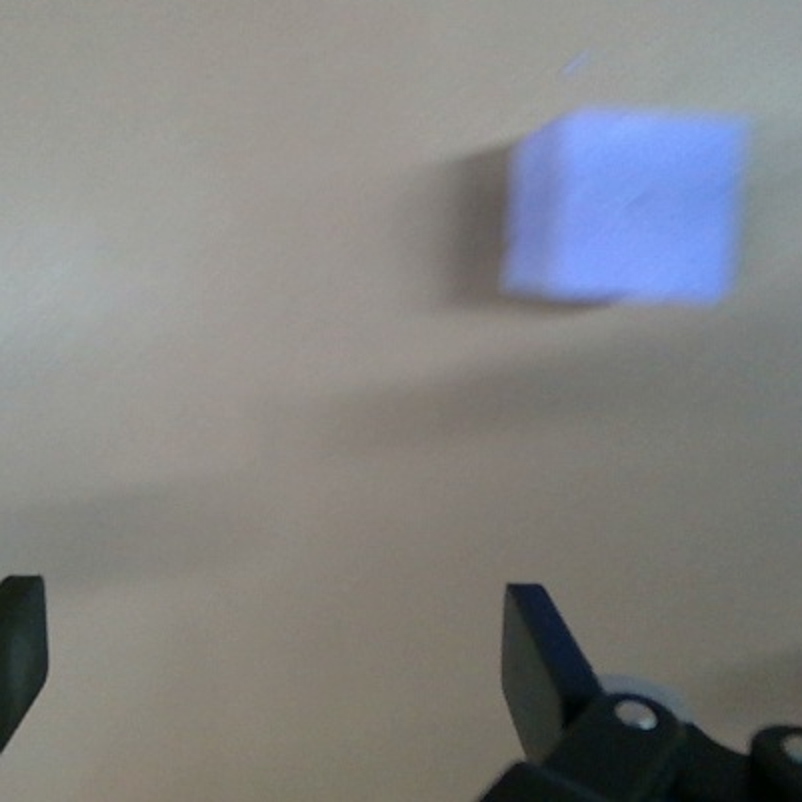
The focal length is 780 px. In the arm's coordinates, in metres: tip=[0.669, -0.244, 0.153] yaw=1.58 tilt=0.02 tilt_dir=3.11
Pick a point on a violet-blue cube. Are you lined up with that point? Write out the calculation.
Violet-blue cube: at (623, 193)
Where the gripper would land: (300, 453)
Error right in the picture ≈ 0.110 m
Error up in the picture ≈ 0.099 m
Picture right, in the arm's axes = (cos(yaw), sin(yaw)) = (cos(1.58), sin(1.58)) = (-0.009, 1.000)
Picture up, in the arm's axes = (-sin(yaw), cos(yaw)) = (-1.000, -0.009)
Move = error right × picture right + error up × picture up = 0.110 × (-0.009, 1.000) + 0.099 × (-1.000, -0.009) = (-0.100, 0.109) m
New position = tip + move = (0.669, -0.244) + (-0.100, 0.109) = (0.569, -0.135) m
Distance to move = √((-0.100)² + 0.109²) = 0.148 m
Lined up (within 0.02 m)? 0.148 ≥ 0.02, so no
